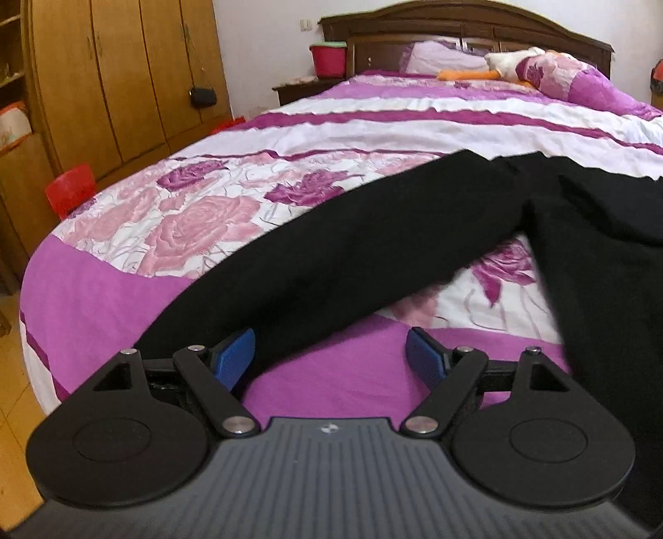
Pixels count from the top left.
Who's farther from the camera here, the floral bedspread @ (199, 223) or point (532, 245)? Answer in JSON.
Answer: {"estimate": "floral bedspread @ (199, 223)"}
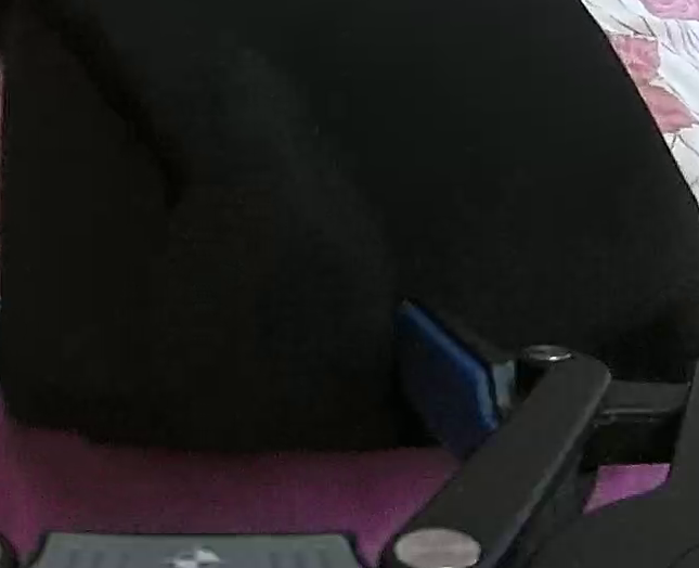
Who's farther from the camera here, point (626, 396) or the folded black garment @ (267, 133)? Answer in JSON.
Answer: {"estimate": "folded black garment @ (267, 133)"}
